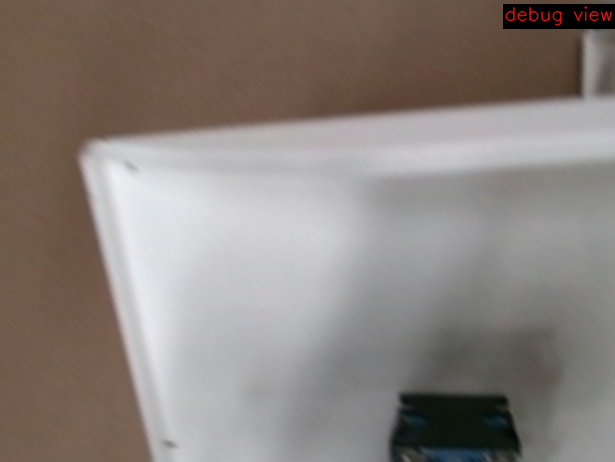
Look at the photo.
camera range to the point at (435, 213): 210 mm
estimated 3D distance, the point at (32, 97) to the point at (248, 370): 262 mm
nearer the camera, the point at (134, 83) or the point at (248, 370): the point at (248, 370)
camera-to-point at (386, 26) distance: 395 mm
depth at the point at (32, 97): 430 mm
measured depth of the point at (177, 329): 229 mm
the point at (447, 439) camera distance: 212 mm
